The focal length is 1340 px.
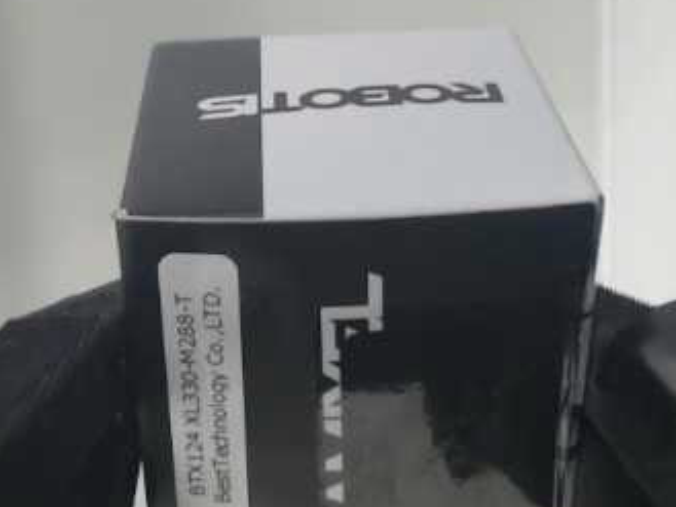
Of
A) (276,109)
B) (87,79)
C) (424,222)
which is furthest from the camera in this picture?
(87,79)

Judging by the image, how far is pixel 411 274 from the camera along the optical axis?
0.130 metres

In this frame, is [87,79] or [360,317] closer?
[360,317]

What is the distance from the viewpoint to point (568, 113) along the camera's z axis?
0.327m

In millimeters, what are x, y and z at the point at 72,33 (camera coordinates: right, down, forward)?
(-63, -52, 316)

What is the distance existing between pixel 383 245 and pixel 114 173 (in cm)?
20.8

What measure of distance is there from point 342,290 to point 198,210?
0.052 ft

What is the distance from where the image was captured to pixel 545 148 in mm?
138

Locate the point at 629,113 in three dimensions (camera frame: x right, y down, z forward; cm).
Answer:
(7.0, -3.3, 32.3)

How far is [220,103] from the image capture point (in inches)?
5.96

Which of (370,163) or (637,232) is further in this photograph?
(637,232)

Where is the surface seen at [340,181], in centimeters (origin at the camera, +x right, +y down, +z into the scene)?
(0.0, -0.7, 13.3)

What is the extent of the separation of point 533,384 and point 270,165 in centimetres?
3.5

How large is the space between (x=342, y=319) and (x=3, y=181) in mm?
212

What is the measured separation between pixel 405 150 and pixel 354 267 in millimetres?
16

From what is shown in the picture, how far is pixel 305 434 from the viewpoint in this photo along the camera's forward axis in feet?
0.454

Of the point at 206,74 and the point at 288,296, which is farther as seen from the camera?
the point at 206,74

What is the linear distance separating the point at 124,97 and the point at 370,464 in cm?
19.8

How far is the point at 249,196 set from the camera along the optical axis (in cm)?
13.0

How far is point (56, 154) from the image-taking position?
0.324 m

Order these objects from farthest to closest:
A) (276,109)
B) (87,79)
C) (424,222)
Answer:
(87,79)
(276,109)
(424,222)

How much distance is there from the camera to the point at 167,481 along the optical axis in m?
0.142

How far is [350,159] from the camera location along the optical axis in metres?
0.137
